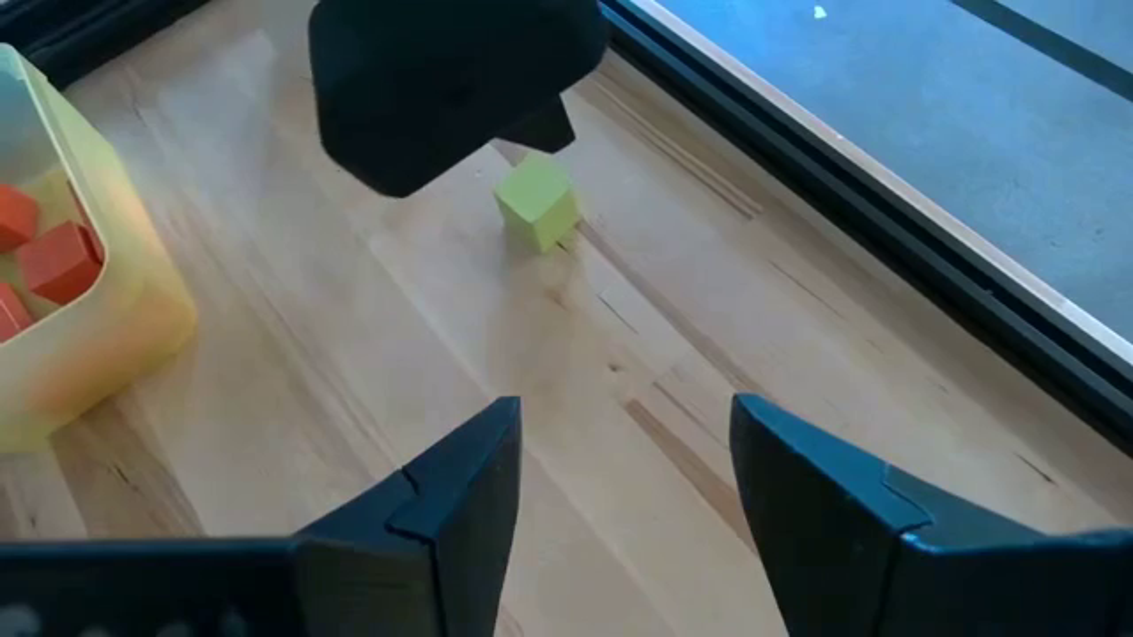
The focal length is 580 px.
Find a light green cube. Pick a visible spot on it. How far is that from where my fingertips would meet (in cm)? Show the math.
Where the fingertips would meet: pixel (632, 418), depth ≈ 10.9 cm
Light green cube: pixel (537, 202), depth ≈ 27.1 cm
Forward = object depth − fingertip depth = 27.1 − 10.9 = 16.2 cm
Right of the fingertips ≈ -2.9 cm
Down from the fingertips ≈ -7.4 cm
Total distance = √(forward² + right² + down²) = √(16.2² + (-2.9)² + (-7.4)²) = 18.0 cm
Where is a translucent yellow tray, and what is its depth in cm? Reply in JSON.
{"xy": [96, 338], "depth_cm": 25.1}
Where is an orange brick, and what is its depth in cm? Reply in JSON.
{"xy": [13, 317], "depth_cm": 29.1}
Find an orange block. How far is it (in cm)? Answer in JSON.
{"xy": [57, 257], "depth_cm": 28.1}
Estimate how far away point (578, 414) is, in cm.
26.1
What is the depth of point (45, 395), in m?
0.258
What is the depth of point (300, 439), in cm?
26.8
